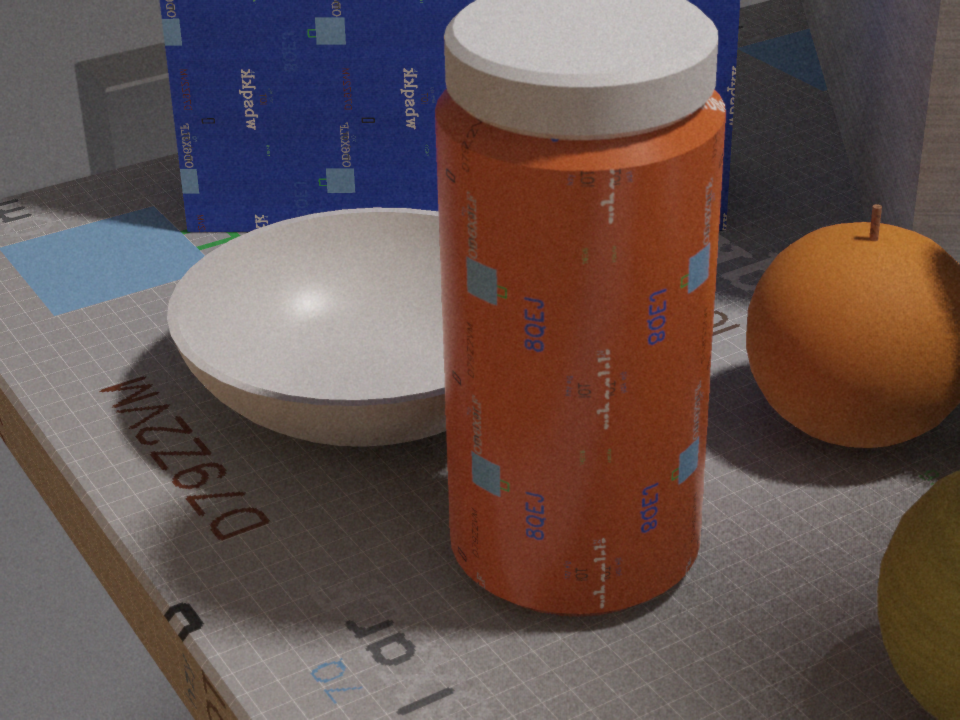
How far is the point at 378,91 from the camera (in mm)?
597

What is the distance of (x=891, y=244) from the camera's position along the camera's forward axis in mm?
482

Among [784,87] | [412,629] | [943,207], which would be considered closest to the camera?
[412,629]

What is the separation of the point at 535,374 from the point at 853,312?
0.112 m

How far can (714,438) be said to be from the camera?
51.2 centimetres

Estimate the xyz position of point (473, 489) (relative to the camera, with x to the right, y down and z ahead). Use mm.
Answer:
(-2, 32, 433)

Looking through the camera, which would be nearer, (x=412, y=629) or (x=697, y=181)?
(x=697, y=181)

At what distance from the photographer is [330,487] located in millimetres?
495

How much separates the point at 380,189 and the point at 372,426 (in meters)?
0.159

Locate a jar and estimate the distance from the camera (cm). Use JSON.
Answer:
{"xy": [578, 294], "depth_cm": 38.9}

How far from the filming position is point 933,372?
472 mm

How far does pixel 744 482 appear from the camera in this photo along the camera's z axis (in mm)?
493

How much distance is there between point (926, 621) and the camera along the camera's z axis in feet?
1.244

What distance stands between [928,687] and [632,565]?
0.080 m

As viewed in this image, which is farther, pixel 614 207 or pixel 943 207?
pixel 943 207

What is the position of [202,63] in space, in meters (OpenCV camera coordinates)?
(-0.094, -0.100, 0.593)

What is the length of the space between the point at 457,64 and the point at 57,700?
59.01 inches

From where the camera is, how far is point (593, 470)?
0.414 metres
